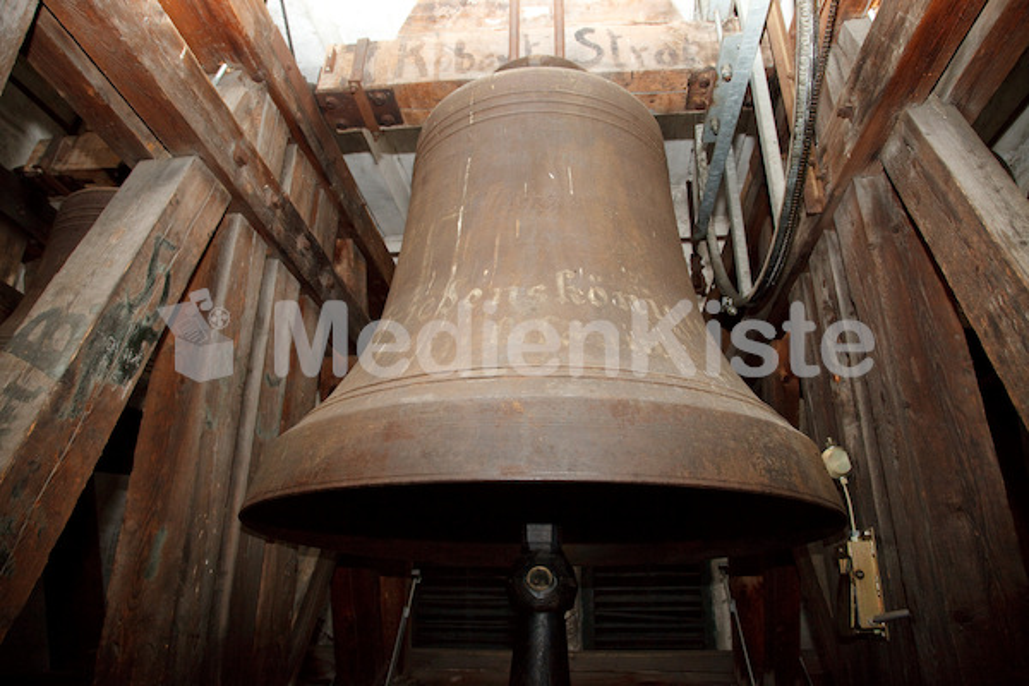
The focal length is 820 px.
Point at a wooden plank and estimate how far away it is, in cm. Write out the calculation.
Position in the image: (487, 48)
Endpoints: (319, 79), (717, 52)
Size in pixels = √((717 - 319)² + (79 - 52)²) = 399 px
Real size ≈ 121.2 cm
Distance = focal length × real size / size in pixels = 820 × 121.2 / 399 = 249.1 cm
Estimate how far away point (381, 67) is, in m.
2.53
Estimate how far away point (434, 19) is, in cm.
274.4
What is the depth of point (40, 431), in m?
1.45
